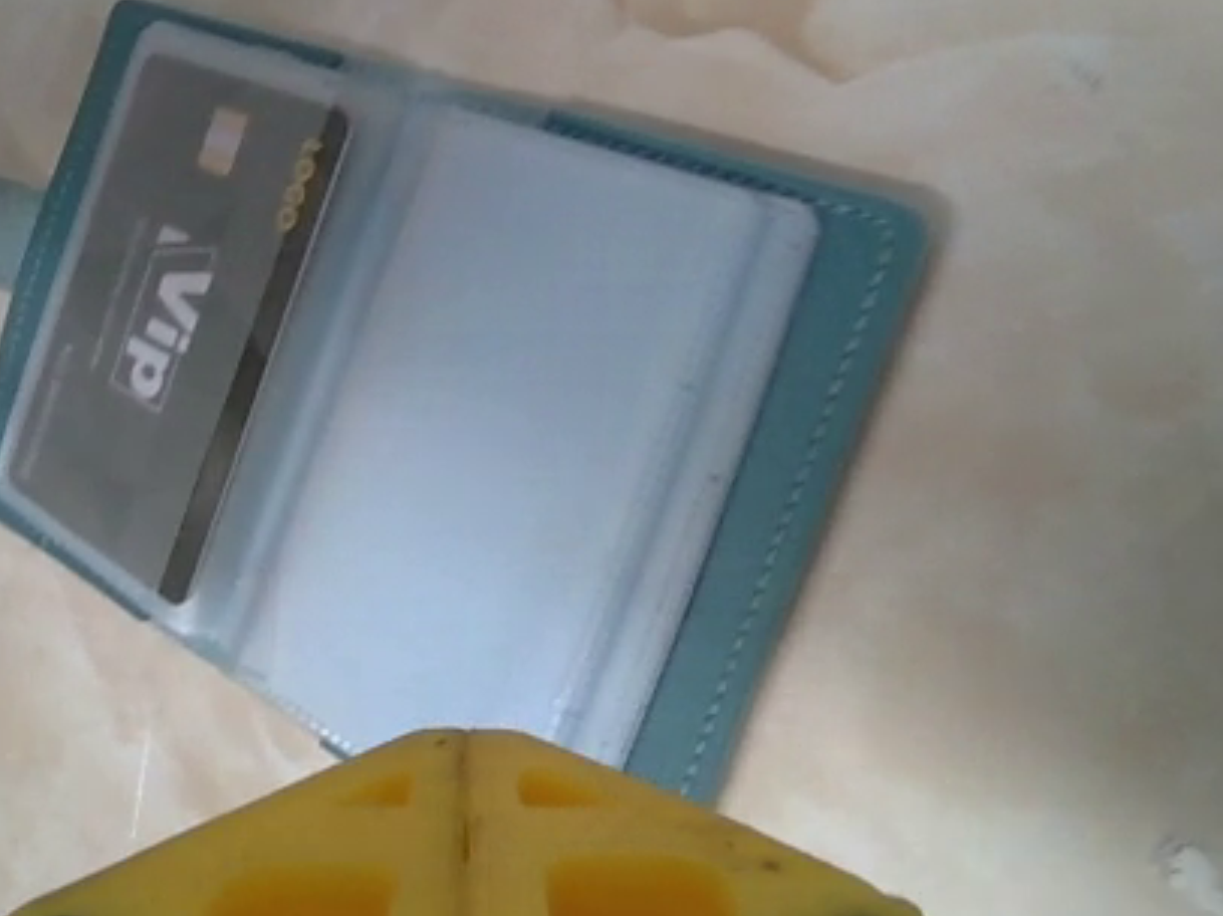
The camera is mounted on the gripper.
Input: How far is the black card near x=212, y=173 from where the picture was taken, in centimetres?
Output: approx. 20.3 cm
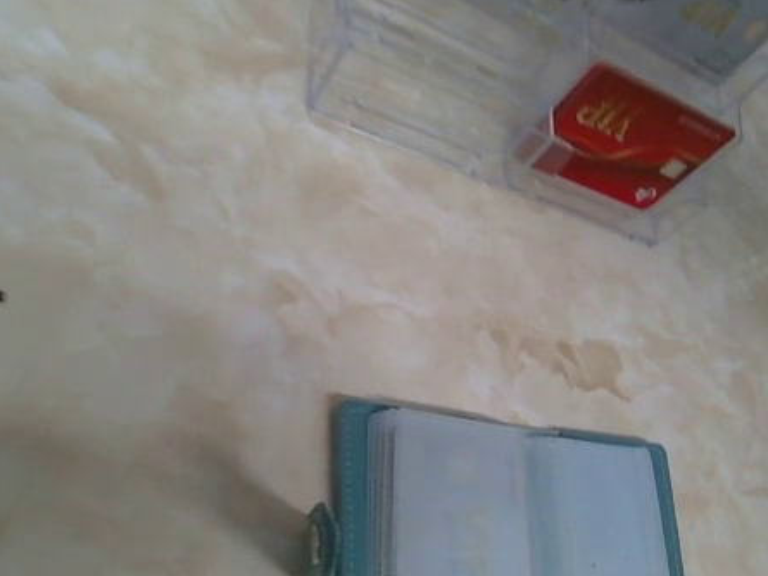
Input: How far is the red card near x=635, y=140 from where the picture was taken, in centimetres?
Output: approx. 30.0 cm
